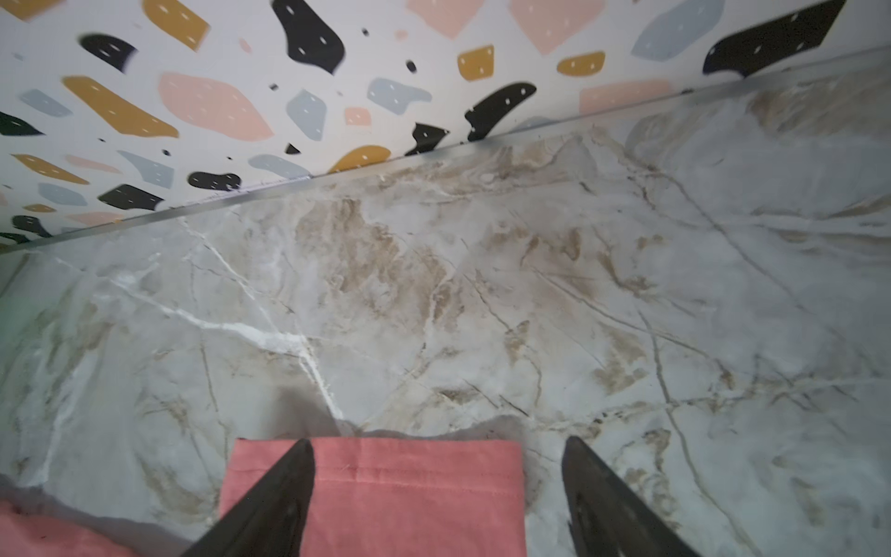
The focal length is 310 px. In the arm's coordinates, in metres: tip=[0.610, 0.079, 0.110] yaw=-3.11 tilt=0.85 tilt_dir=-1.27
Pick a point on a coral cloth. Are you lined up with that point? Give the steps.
Coral cloth: pixel (403, 497)
Where the gripper would land, going straight down: (479, 427)
Offset right in the image ≈ -0.040 m
Offset up in the image ≈ -0.032 m
Image right, in the arm's axes = (cos(yaw), sin(yaw)) = (cos(-3.11), sin(-3.11)) = (-1.000, -0.032)
Image up, in the arm's axes = (-sin(yaw), cos(yaw)) = (0.032, -1.000)
Move = offset right · image right + offset up · image up = -0.040 · (-1.000, -0.032) + (-0.032) · (0.032, -1.000) = (0.039, 0.033) m
Goal = tip + move = (0.610, 0.079) + (0.039, 0.033) = (0.649, 0.112) m
Length of the move = √(0.039² + 0.033²) = 0.051 m
Lined up (within 0.02 m)? 0.051 ≥ 0.02, so no
